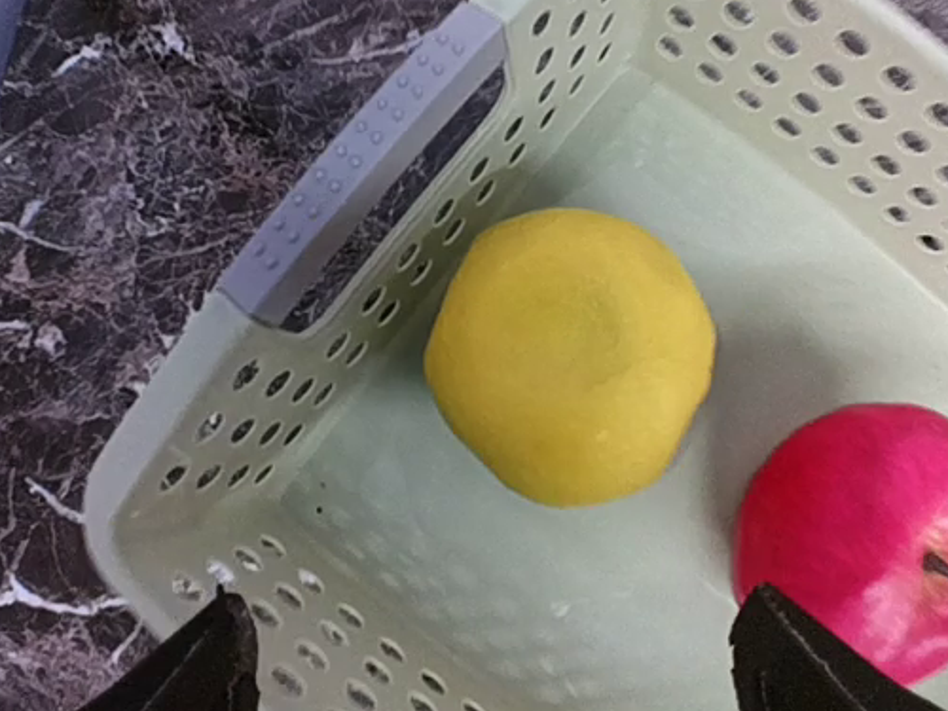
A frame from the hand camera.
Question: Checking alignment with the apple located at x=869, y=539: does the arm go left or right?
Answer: Right.

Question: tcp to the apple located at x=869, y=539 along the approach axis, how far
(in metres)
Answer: 0.023 m.

